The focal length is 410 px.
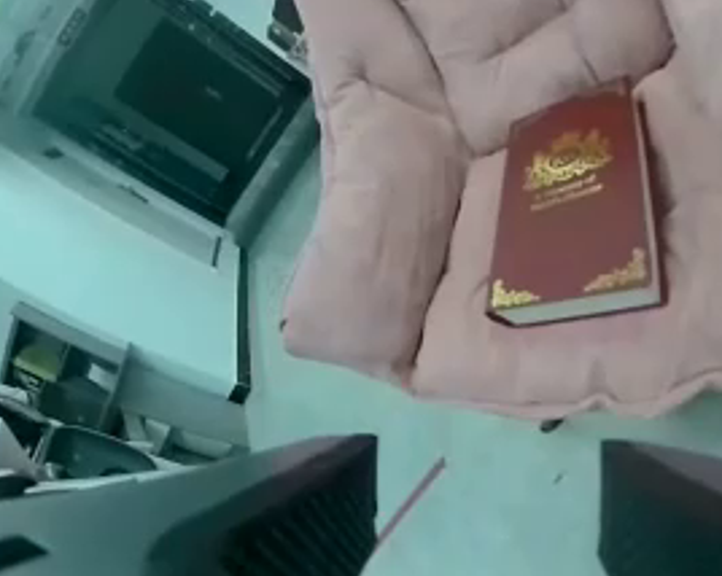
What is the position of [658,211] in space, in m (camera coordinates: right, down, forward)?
(0.280, -0.070, 0.312)

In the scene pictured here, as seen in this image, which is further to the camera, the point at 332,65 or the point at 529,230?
the point at 332,65

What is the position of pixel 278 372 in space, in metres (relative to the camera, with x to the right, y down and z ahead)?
(-0.426, 0.433, 2.165)

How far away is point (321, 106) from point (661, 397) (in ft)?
1.94

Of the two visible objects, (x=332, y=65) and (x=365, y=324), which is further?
(x=332, y=65)

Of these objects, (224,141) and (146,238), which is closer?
(146,238)

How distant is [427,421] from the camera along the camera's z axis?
1.11m

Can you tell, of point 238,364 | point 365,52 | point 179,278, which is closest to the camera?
point 365,52

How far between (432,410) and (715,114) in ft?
3.38

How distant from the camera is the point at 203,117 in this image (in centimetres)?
400.4

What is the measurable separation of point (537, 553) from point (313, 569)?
0.82 metres

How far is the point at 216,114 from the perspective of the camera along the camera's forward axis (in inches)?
158.05

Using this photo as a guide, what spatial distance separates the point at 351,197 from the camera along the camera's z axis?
51.4cm

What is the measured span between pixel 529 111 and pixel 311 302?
0.38m

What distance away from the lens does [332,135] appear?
1.914ft

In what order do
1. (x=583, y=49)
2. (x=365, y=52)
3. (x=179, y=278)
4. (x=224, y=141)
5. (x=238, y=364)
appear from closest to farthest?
(x=583, y=49), (x=365, y=52), (x=238, y=364), (x=179, y=278), (x=224, y=141)

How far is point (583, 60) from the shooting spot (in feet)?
1.34

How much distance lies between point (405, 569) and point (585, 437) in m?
0.59

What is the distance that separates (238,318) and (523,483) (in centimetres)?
253.7

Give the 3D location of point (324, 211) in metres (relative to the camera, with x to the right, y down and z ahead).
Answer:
(-0.049, -0.099, 0.537)

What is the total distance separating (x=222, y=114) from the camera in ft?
13.20

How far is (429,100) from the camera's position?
0.58 m

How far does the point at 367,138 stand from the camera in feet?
1.78
